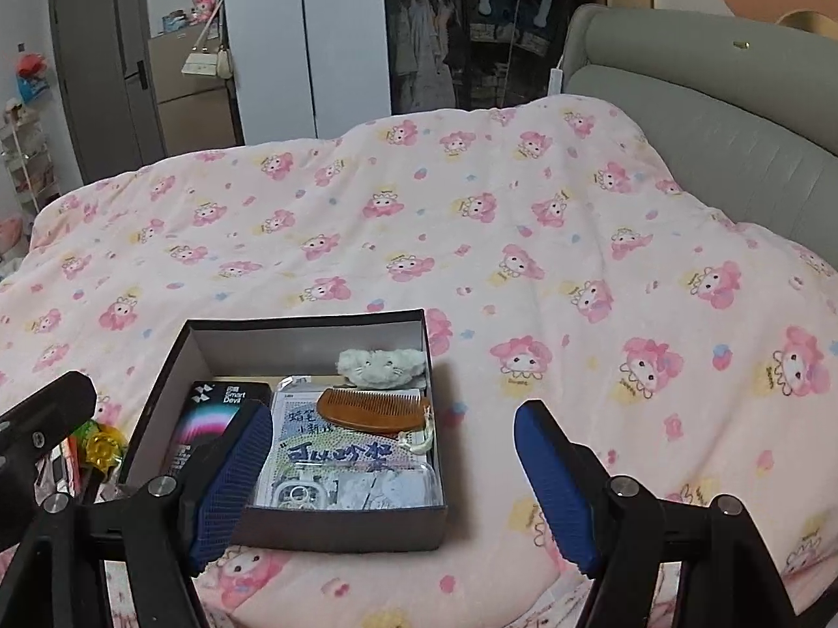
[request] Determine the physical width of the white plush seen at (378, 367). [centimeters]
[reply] Around 4.6 centimeters, I'd say.
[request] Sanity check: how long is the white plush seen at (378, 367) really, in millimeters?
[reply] It measures roughly 104 millimeters.
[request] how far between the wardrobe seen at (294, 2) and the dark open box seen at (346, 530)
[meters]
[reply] That's roughly 2.036 meters.
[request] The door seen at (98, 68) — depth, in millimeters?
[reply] 1842 millimeters from the camera.
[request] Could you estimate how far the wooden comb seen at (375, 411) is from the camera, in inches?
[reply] Maybe 16.5 inches.
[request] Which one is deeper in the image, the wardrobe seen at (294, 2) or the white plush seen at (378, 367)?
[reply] The wardrobe sits farther back.
